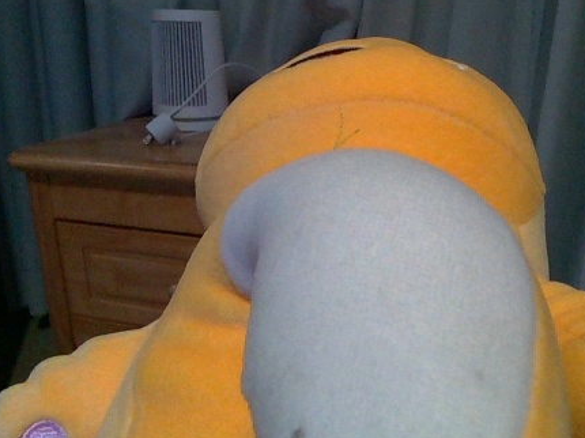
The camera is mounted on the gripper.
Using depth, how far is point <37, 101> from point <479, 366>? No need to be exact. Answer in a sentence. distance from point <37, 101> to point <479, 366> is roughly 132 cm
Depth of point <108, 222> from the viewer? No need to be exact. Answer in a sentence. Looking through the camera, point <108, 222> is about 90 cm away.
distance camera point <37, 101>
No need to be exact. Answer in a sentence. Measured from the camera, point <37, 101> is 122 cm away.
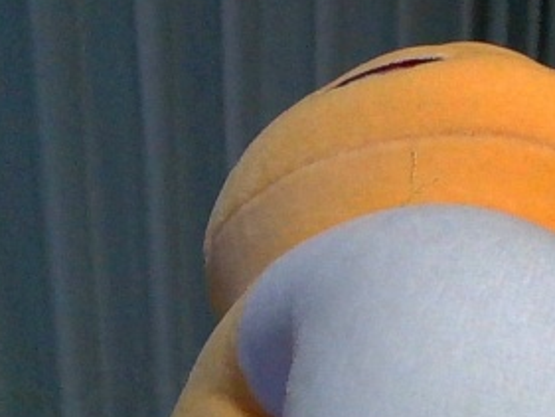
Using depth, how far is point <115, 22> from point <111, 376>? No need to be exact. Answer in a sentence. distance from point <115, 22> to point <111, 376> is roughly 51 cm
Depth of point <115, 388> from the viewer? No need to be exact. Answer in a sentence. Looking through the camera, point <115, 388> is about 123 cm away.
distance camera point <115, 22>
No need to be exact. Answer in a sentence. Measured from the camera, point <115, 22> is 114 cm away.
